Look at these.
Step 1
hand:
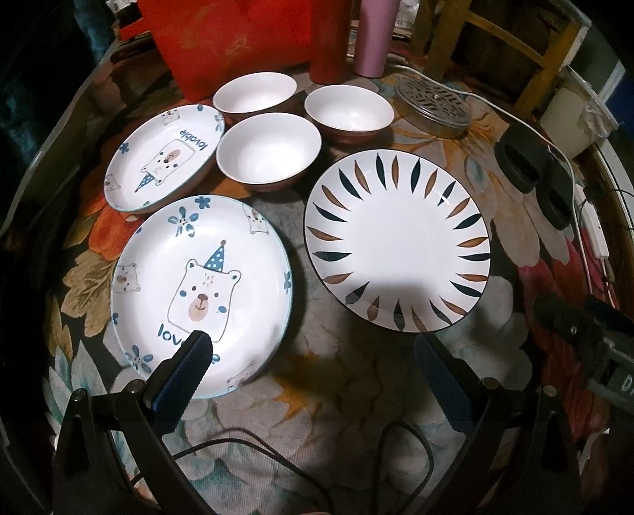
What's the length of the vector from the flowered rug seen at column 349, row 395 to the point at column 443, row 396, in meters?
Approximately 0.141 m.
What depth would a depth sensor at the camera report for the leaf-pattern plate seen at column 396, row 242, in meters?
It's 0.244 m away.
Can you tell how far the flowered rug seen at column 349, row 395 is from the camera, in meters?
Maybe 0.198 m.
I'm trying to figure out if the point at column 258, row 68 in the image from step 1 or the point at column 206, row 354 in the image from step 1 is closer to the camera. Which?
Pretty sure it's the point at column 206, row 354 in the image from step 1.
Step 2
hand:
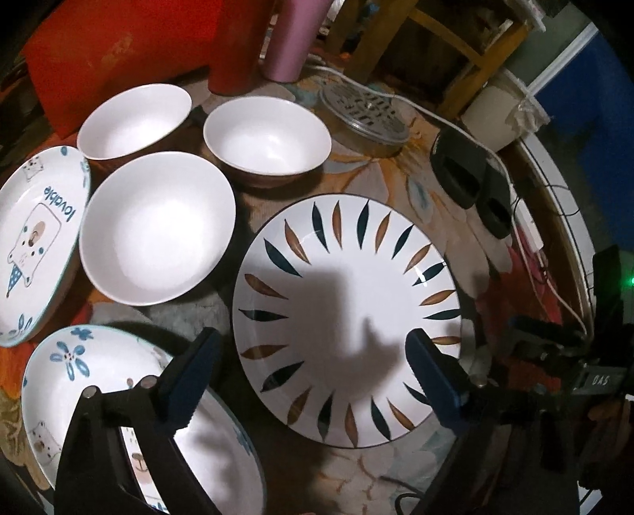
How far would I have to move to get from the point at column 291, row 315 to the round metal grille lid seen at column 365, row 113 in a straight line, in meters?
0.263 m or so.
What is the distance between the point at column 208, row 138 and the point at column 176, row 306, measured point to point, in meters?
The distance is about 0.129 m.
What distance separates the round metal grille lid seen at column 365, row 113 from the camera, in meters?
0.267 m from the camera.
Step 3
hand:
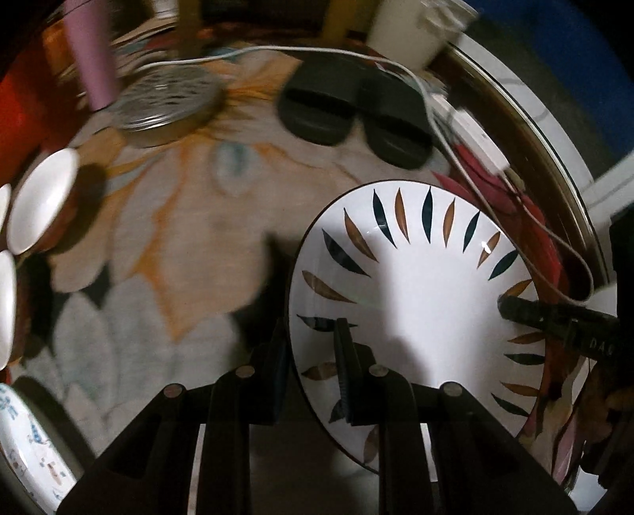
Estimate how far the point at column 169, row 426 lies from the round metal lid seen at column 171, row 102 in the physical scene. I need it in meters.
roughly 0.267 m
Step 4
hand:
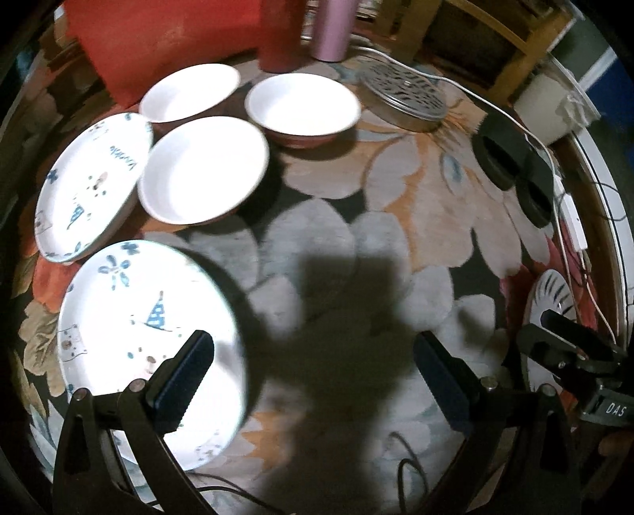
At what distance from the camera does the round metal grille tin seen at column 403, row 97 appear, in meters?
About 0.245 m from the camera.
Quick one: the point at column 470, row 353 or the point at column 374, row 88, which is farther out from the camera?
My answer is the point at column 374, row 88.
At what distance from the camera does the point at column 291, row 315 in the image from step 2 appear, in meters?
0.177 m or so.
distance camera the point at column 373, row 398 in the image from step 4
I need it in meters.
Approximately 0.186 m.
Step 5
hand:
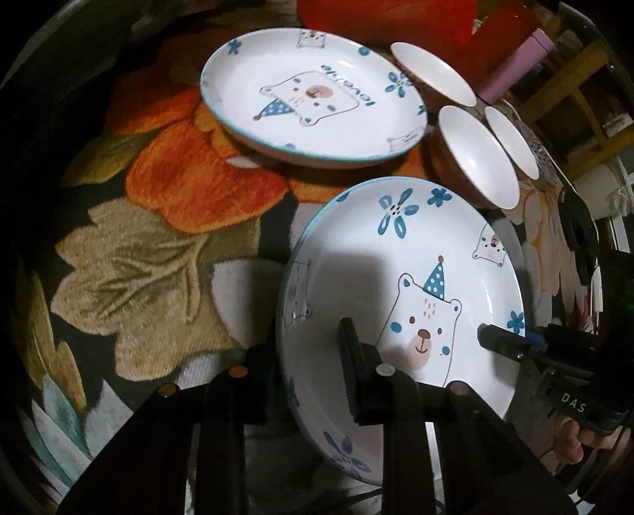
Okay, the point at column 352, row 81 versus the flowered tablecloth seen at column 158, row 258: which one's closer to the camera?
The nearer one is the flowered tablecloth seen at column 158, row 258.
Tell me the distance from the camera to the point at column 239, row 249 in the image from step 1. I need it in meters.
Maybe 0.228 m.
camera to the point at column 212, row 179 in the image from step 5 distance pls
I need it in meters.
Depth: 0.148 m.
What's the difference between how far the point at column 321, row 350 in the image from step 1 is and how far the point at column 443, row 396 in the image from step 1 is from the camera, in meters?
I'd say 0.136 m.
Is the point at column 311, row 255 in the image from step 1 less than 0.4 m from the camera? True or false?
True.
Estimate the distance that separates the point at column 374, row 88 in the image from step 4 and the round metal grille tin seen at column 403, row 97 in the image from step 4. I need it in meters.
Estimated: 0.040 m.
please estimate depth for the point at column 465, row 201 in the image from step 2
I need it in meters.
The point at column 465, row 201 in the image from step 2 sits about 0.319 m away.
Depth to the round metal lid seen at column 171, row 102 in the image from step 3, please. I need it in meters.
About 0.174 m from the camera.
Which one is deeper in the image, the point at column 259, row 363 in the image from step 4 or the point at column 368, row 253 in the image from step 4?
I think the point at column 368, row 253 in the image from step 4.
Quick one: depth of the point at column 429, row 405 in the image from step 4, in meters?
Its depth is about 0.190 m.
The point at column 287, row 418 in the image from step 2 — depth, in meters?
I'd say 0.127 m.
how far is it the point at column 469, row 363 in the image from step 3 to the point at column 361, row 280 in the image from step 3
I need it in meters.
Close to 0.104 m.
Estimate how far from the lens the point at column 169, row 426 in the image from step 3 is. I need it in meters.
Around 0.050 m.
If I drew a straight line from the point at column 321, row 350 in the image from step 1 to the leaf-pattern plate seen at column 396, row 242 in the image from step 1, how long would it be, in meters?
About 0.132 m apart.
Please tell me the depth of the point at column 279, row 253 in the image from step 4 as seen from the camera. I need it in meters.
Estimated at 0.207 m.
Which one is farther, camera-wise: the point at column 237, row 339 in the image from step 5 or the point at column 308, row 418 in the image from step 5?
Probably the point at column 237, row 339 in the image from step 5.
